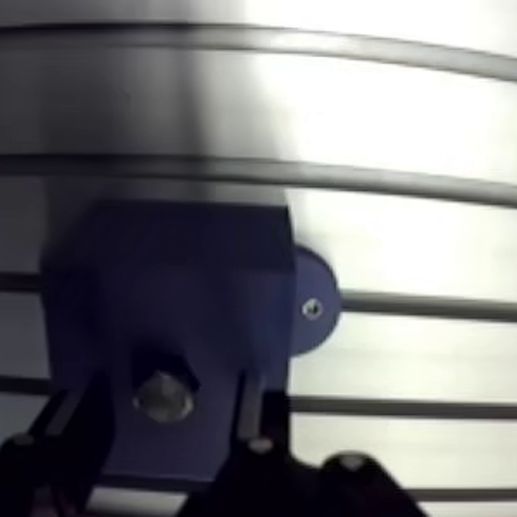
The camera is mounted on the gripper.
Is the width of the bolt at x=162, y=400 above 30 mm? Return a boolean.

false

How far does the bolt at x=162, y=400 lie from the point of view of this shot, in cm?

19.0

